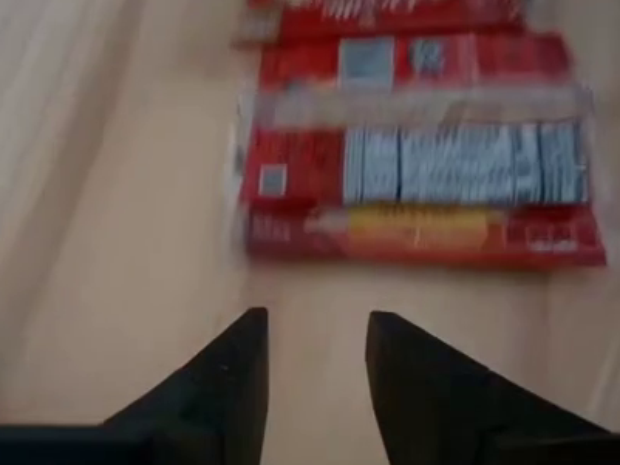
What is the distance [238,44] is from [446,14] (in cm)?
12.6

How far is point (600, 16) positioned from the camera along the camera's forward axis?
0.985 feet

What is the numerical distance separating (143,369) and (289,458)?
0.08m

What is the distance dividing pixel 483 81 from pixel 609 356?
13.9cm

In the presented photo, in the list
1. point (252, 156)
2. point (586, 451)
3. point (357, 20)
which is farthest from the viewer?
point (357, 20)

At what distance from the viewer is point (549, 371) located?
219mm

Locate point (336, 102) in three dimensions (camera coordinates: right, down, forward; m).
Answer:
(0.013, -0.067, 0.261)

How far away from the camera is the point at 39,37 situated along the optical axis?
0.34 meters

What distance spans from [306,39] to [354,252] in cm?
13.6

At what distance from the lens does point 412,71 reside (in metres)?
0.27

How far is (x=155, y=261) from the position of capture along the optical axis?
25.9 cm

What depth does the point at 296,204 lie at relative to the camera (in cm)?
24.2

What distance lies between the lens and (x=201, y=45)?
323 millimetres

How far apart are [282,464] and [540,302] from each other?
13.7 centimetres

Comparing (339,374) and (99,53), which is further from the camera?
(99,53)

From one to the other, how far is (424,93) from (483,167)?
0.179 ft

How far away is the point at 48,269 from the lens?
0.26m

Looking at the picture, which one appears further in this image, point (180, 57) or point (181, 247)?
point (180, 57)

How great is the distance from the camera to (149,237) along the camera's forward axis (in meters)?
0.27

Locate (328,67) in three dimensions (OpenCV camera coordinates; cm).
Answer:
(1.0, -9.1, 27.9)

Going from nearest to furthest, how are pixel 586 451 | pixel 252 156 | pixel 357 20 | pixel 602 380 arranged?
pixel 586 451 < pixel 602 380 < pixel 252 156 < pixel 357 20

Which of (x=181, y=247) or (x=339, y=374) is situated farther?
(x=181, y=247)

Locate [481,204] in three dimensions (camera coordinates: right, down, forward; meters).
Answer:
(0.073, -0.012, 0.220)
